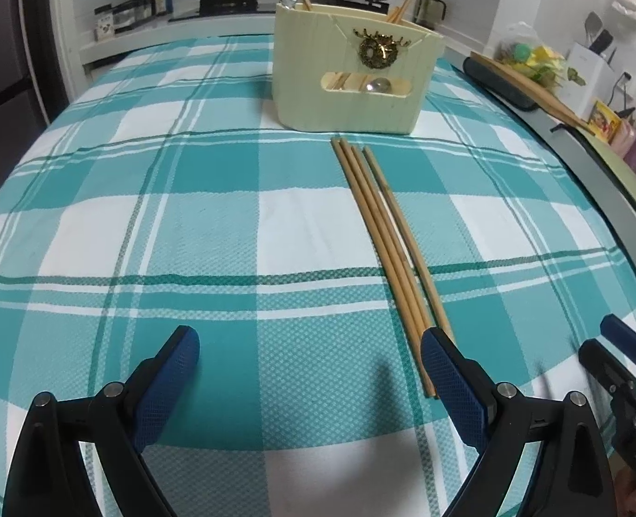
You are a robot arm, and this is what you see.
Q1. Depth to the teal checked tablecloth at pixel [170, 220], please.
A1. Around 183 mm.

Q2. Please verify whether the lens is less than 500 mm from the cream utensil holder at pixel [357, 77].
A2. Yes.

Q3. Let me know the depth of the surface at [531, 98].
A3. Around 377 mm.

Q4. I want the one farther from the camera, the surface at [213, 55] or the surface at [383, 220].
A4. The surface at [213, 55].

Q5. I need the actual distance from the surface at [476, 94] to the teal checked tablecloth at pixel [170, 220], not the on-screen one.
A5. Around 641 mm.

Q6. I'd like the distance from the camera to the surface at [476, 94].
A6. Around 486 mm.

